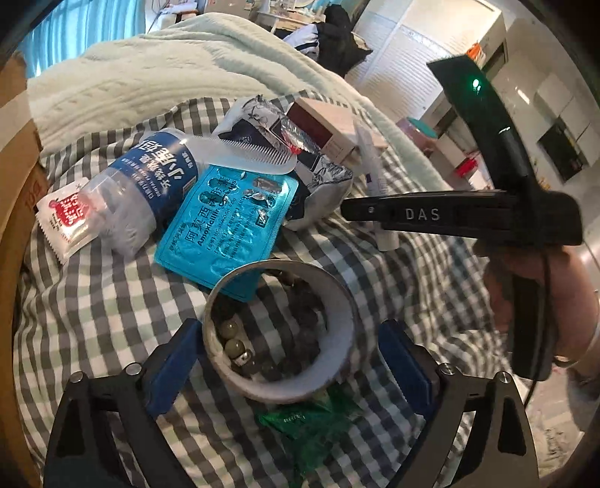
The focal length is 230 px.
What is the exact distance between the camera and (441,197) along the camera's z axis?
0.343ft

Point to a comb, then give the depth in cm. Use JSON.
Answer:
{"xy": [248, 158], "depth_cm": 16.3}

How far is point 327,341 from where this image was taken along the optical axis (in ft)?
0.483

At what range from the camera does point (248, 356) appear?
126 millimetres

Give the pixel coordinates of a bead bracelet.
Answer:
[240,345]

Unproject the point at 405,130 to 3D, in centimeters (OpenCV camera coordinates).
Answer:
(68.7, -76.5, 112.3)

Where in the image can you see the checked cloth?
(94, 319)

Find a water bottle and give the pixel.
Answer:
(150, 188)

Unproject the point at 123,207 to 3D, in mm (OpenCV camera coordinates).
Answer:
(-105, -30, 113)

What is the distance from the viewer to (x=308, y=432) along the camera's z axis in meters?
0.109

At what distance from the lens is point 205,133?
8.20 inches

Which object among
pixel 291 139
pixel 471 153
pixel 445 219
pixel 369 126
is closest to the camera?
pixel 445 219

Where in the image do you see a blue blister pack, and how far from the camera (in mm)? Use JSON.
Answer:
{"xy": [229, 225], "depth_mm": 144}

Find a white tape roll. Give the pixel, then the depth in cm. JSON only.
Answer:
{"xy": [279, 330], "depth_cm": 14.2}

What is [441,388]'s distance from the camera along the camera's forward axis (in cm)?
6.0

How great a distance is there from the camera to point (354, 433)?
13.8 centimetres

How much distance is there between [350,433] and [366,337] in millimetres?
82

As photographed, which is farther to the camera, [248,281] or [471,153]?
[471,153]

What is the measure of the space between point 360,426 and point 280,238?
0.168 meters

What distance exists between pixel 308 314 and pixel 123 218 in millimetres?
138

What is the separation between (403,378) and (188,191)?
0.175 meters

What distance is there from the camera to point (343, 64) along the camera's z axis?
1241mm

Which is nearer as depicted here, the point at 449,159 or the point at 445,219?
the point at 445,219
